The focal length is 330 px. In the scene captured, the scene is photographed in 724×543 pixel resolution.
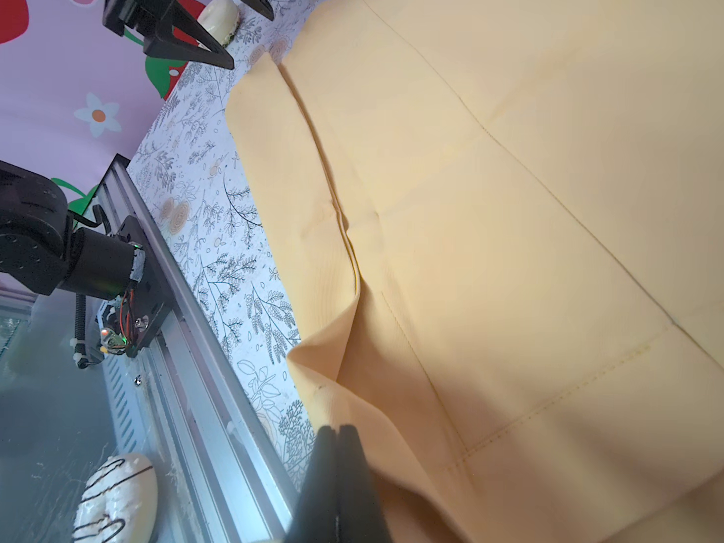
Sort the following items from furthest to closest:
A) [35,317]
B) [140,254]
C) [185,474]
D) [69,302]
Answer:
[35,317] → [69,302] → [140,254] → [185,474]

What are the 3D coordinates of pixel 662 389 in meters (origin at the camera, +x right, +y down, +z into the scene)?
(0.099, 0.036, 0.120)

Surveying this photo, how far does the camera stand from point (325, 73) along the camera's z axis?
11.13 inches

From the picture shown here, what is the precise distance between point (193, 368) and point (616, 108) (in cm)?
31.0

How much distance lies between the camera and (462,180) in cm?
17.7

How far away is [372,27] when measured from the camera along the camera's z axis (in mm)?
263

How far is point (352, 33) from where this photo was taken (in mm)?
276

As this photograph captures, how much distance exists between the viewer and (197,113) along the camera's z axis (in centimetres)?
42.2

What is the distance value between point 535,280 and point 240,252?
0.225 meters

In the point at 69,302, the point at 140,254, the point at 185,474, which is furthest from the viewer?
the point at 69,302

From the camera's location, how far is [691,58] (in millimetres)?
137

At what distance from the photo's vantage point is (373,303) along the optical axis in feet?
0.627

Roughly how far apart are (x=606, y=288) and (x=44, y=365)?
62.7 centimetres

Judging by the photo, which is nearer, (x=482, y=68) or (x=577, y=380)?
(x=577, y=380)

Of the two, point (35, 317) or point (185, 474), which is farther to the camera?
point (35, 317)

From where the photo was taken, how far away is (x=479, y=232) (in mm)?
164

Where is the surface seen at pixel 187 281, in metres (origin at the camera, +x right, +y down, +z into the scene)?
(-0.171, 0.009, 0.316)

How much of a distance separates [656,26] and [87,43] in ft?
2.189

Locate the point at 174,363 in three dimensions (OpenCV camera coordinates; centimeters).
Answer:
(-16.7, 7.6, 28.7)

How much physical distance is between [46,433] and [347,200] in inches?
17.74

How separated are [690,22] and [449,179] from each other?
106 mm

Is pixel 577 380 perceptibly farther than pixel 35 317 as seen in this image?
No

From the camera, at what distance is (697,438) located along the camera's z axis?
4.53 inches
